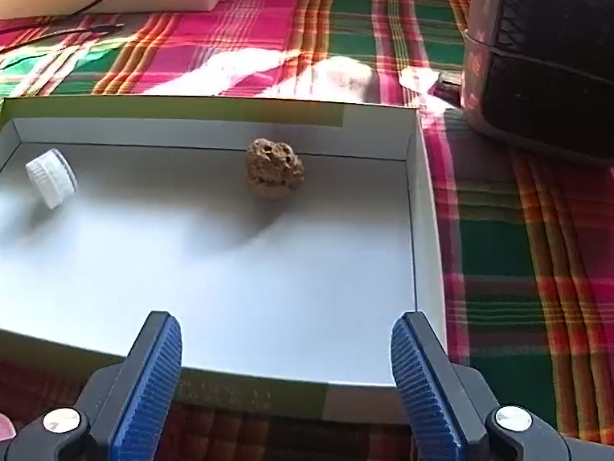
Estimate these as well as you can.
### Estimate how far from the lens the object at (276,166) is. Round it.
0.23m

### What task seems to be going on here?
Picking up small objects

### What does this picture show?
A two-fingered gripper is held over a shallow open box containing a white cap and a rough brown lump, on a colorful plaid cloth.

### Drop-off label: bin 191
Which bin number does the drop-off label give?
Bin 191

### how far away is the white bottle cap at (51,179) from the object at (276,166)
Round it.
0.11m

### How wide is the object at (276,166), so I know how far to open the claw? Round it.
0.03m

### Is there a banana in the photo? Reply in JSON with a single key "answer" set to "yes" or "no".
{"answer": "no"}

